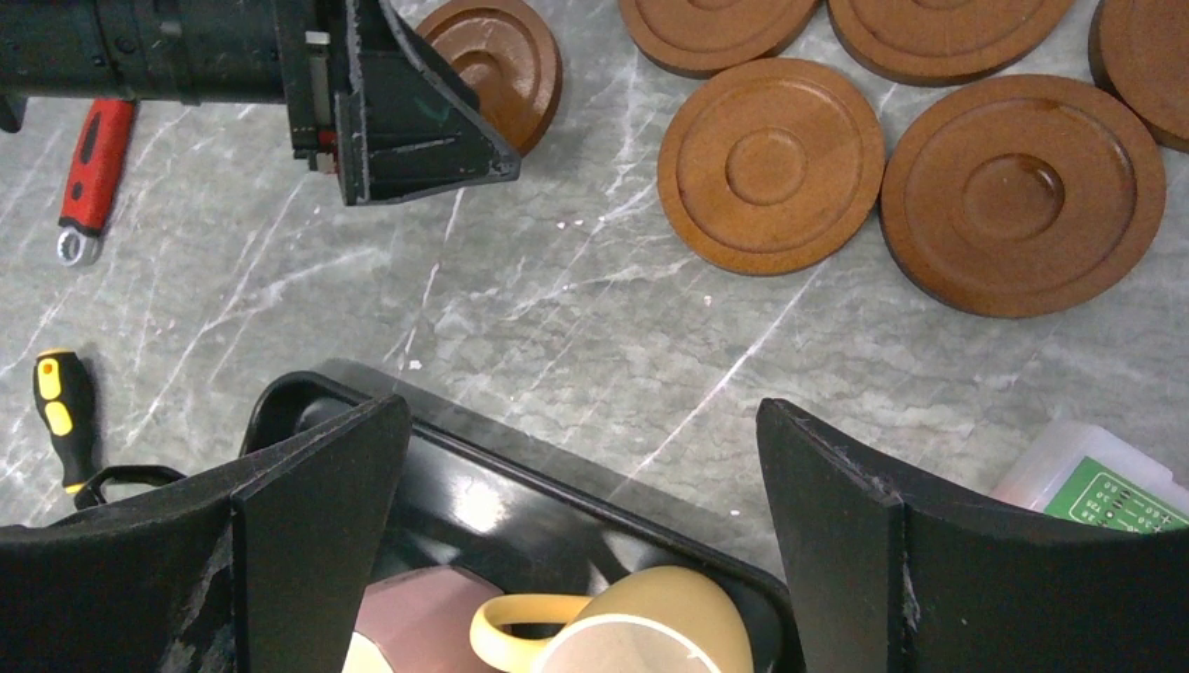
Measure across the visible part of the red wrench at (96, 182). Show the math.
Real size ≈ 3.5 cm
Opposite edges: (68, 175), (116, 188)
Size in the image = sqrt((116 - 68)^2 + (188 - 175)^2) = 50 px
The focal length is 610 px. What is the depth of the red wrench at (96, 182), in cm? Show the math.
Depth = focal length * real size / size in the image = 610 * 3.5 / 50 = 42.7 cm
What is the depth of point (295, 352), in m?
0.39
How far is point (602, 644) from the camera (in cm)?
22.1
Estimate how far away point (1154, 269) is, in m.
0.26
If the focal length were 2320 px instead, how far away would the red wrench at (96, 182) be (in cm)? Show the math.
Depth = focal length * real size / size in the image = 2320 * 3.5 / 50 = 162.4 cm
